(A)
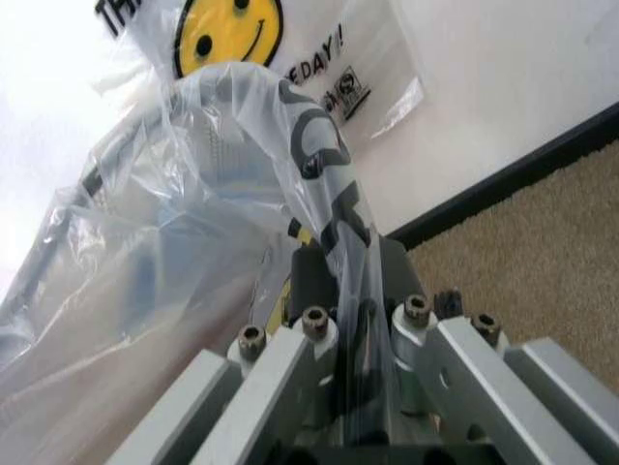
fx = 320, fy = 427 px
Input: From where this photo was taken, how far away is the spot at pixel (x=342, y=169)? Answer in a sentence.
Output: Relative to the camera, the spot at pixel (x=342, y=169) sits at a depth of 12.1 cm.
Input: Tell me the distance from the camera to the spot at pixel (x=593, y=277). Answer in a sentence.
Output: Seen from the camera, the spot at pixel (x=593, y=277) lies at a depth of 40.5 cm.
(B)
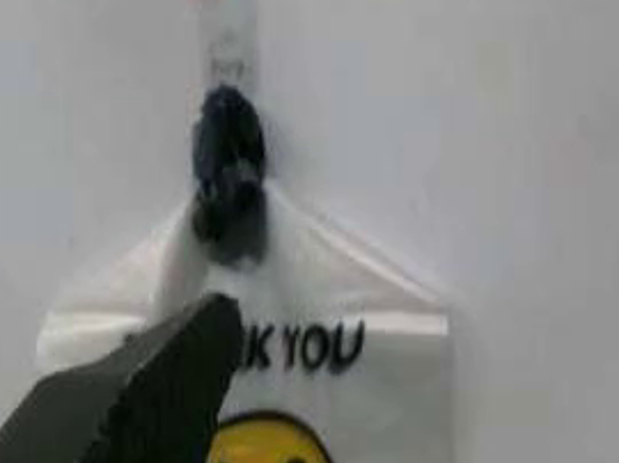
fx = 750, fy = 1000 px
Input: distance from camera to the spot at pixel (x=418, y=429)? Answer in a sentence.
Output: The spot at pixel (x=418, y=429) sits 53.9 cm from the camera.
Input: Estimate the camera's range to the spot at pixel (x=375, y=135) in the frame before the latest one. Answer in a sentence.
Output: From the lens, the spot at pixel (x=375, y=135) in the frame before the latest one is about 41.6 cm away.
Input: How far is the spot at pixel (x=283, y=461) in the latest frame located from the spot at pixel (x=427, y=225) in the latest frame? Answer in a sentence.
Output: The Euclidean distance from the spot at pixel (x=283, y=461) in the latest frame to the spot at pixel (x=427, y=225) in the latest frame measures 16.9 cm.
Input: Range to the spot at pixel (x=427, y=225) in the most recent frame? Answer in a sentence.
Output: The spot at pixel (x=427, y=225) in the most recent frame lies at roughly 54.6 cm from the camera.
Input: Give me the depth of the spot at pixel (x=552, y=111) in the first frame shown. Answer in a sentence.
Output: From where the picture was taken, the spot at pixel (x=552, y=111) in the first frame shown is about 42.1 cm away.
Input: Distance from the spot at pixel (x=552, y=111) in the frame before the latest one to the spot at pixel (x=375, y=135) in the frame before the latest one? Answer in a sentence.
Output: In the real scene, the spot at pixel (x=375, y=135) in the frame before the latest one and the spot at pixel (x=552, y=111) in the frame before the latest one are separated by 24.3 cm, point to point.
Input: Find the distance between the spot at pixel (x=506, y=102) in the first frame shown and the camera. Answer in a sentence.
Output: The spot at pixel (x=506, y=102) in the first frame shown has a depth from the camera of 40.9 cm.
